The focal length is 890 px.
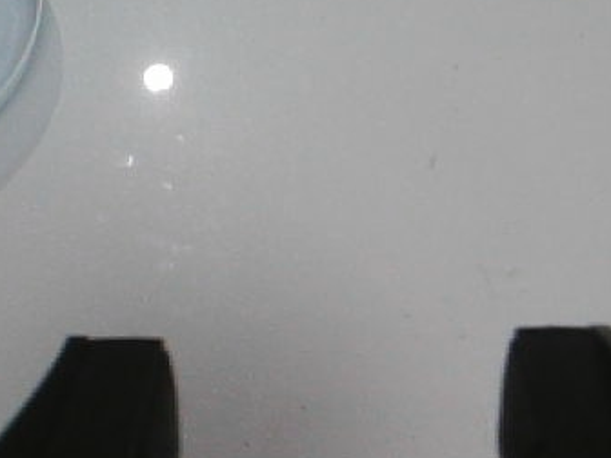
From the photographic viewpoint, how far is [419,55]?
1.417 feet

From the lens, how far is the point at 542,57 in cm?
43.3

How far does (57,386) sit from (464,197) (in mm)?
318

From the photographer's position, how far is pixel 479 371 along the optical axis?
0.372m

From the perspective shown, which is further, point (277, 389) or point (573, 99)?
point (573, 99)

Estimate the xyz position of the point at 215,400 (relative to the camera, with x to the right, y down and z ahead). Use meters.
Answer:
(-0.036, 0.068, 0.366)

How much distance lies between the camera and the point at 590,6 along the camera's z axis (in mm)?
445

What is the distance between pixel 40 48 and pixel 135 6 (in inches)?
1.97

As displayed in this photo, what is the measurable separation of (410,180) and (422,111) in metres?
0.037

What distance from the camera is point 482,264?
0.390m

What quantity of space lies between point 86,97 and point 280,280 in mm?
129

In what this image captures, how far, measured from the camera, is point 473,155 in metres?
0.410

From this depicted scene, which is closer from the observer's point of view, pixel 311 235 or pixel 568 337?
pixel 568 337

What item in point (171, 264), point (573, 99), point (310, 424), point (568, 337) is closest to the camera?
point (568, 337)

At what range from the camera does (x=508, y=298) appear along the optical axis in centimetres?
38.4

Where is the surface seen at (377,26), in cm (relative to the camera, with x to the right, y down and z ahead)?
(3.6, -10.1, 43.8)

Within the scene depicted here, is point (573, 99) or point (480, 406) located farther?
point (573, 99)

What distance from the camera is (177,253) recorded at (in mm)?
390

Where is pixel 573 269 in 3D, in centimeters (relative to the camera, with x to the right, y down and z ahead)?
(11.6, 1.8, 39.0)

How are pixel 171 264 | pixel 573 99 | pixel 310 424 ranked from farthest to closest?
pixel 573 99, pixel 171 264, pixel 310 424

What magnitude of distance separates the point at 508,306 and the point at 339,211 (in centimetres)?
8.3

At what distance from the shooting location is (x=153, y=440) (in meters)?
0.100
